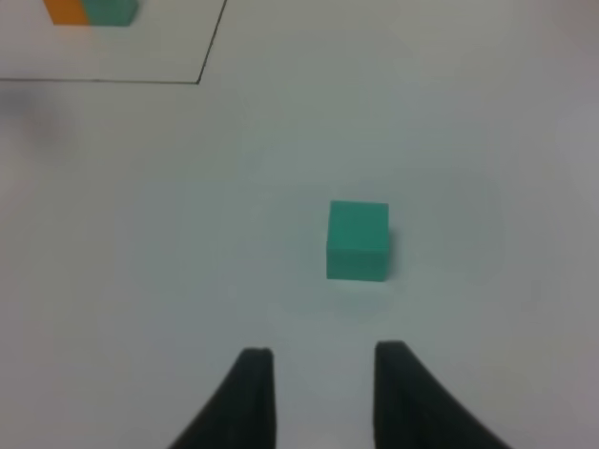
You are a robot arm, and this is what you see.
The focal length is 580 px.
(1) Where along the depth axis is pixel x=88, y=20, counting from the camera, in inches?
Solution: 23.4 inches, roughly.
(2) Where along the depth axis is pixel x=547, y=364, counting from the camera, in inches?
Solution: 14.1 inches, roughly.
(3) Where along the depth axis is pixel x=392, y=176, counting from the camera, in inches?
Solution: 18.0 inches, roughly.
